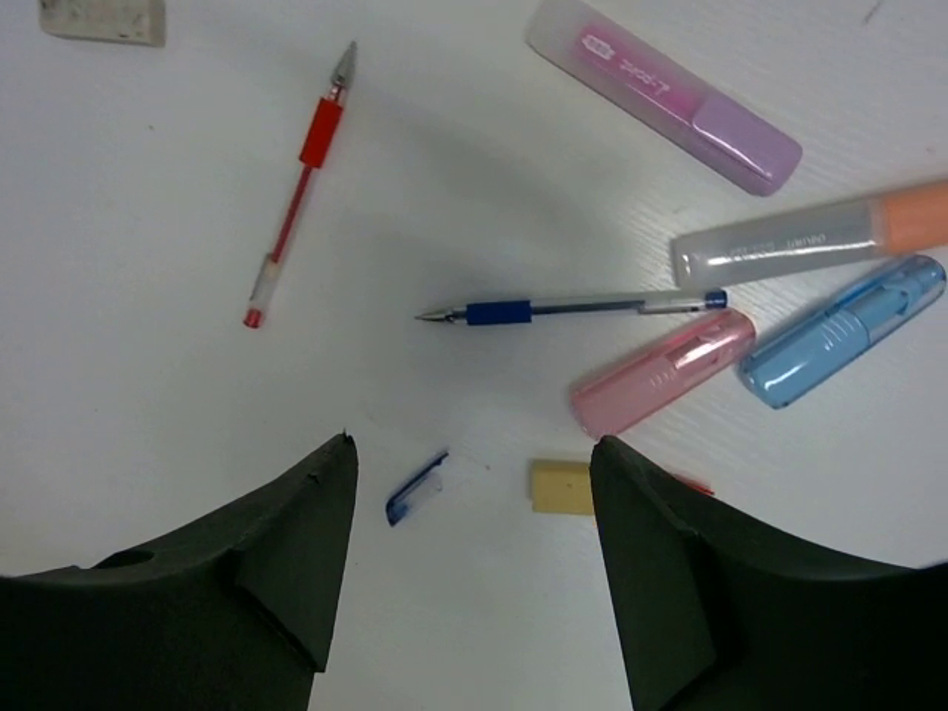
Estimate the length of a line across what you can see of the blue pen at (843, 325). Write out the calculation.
Physical size: about 2.3 cm
Edges: (831, 306), (863, 353)
Size in the image = sqrt((863 - 831)^2 + (353 - 306)^2) = 57 px
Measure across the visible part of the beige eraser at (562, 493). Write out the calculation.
Physical size: about 2.5 cm
Edges: (562, 461), (562, 513)
Size in the image = 513 - 461 = 52 px
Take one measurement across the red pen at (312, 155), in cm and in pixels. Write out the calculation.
Physical size: about 13.8 cm
Edges: (250, 326), (354, 42)
Size in the image = sqrt((354 - 250)^2 + (326 - 42)^2) = 302 px
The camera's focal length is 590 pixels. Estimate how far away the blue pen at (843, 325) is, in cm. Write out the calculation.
Distance = focal length * physical size / size in the image = 590 * 2.3 / 57 = 23.8 cm
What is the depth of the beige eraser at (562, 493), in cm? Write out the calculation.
Distance = focal length * physical size / size in the image = 590 * 2.5 / 52 = 28.4 cm
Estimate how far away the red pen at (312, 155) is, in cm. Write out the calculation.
Distance = focal length * physical size / size in the image = 590 * 13.8 / 302 = 27.0 cm
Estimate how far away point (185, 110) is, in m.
0.270
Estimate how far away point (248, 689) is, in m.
0.078
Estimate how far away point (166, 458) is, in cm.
32.0
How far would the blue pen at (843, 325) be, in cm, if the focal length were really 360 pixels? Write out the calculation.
Distance = focal length * physical size / size in the image = 360 * 2.3 / 57 = 14.5 cm
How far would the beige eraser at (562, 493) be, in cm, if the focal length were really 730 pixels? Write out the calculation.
Distance = focal length * physical size / size in the image = 730 * 2.5 / 52 = 35.1 cm
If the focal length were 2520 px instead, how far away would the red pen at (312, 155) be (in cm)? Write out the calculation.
Distance = focal length * physical size / size in the image = 2520 * 13.8 / 302 = 115.2 cm
